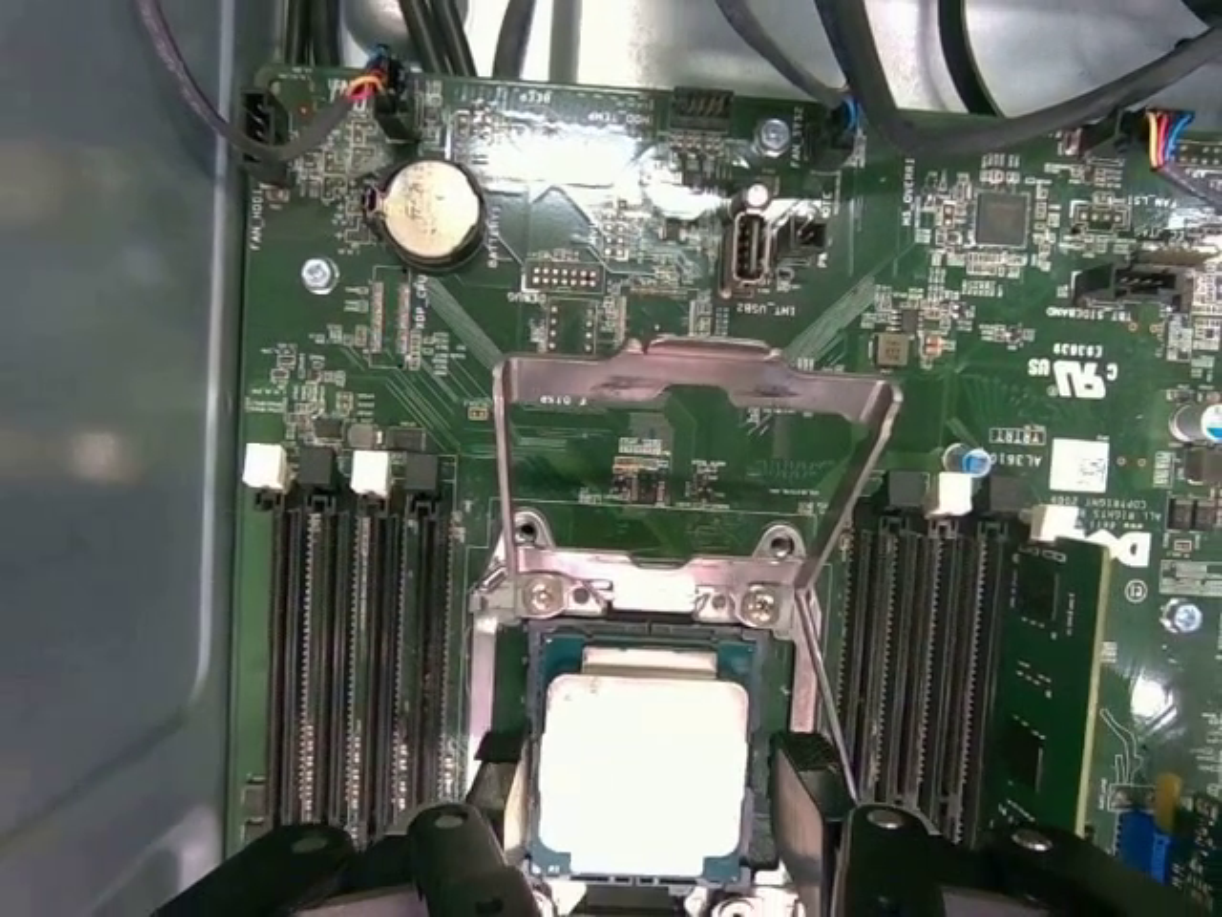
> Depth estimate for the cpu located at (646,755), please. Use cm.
approx. 16.1 cm
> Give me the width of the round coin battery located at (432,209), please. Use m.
approx. 0.024 m
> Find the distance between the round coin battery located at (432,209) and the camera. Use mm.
approx. 155 mm
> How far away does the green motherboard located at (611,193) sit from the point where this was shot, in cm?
approx. 16.2 cm
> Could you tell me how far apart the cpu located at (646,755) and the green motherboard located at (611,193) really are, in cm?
approx. 12.1 cm
